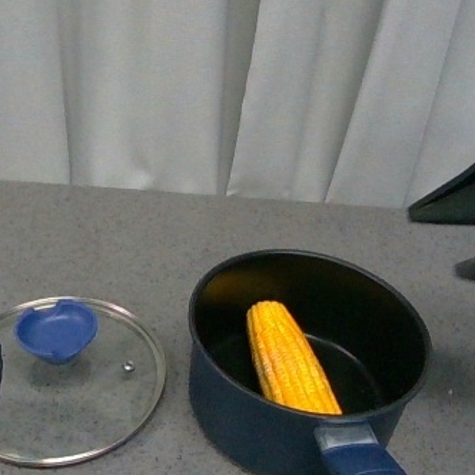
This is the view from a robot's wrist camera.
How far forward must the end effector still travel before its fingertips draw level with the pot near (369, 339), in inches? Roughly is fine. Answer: 11 inches.
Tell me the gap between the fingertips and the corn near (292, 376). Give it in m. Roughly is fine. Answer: 0.30 meters.
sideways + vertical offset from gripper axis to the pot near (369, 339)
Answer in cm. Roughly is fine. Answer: 14 centimeters right, 23 centimeters down.
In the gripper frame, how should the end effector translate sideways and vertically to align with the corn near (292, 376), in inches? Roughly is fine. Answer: 3 inches right, 8 inches down.
